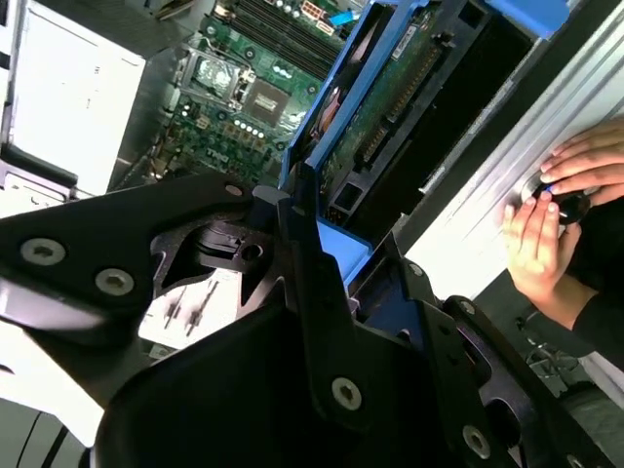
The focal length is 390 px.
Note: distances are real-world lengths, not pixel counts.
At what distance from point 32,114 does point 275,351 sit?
31.7cm

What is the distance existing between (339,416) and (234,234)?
2.35 inches

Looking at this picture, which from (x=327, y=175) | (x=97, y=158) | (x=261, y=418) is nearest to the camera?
(x=261, y=418)

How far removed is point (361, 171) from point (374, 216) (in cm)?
1.8

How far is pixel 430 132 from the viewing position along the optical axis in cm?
12.2

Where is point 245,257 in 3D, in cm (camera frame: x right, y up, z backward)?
(-1.9, -0.7, -11.2)

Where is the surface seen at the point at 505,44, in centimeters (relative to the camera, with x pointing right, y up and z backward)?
(5.5, 5.3, -10.8)

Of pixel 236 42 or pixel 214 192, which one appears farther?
pixel 236 42

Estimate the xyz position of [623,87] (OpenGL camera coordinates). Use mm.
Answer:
(365, 169, -445)

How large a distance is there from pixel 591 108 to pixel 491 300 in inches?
56.37

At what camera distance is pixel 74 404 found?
0.07 metres

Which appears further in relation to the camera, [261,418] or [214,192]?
[214,192]

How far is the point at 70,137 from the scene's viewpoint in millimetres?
302

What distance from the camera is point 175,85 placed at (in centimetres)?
40.9

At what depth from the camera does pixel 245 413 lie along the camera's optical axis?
0.204ft

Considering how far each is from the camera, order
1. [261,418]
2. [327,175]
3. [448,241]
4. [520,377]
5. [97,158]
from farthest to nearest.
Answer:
[448,241] > [97,158] > [327,175] > [520,377] > [261,418]

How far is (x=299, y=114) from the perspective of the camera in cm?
43.8

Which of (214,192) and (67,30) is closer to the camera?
(214,192)

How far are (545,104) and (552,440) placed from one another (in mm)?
479

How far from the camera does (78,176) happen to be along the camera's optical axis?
1.050ft

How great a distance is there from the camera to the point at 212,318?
2.074ft

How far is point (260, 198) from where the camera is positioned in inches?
4.71

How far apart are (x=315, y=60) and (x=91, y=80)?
21.7cm
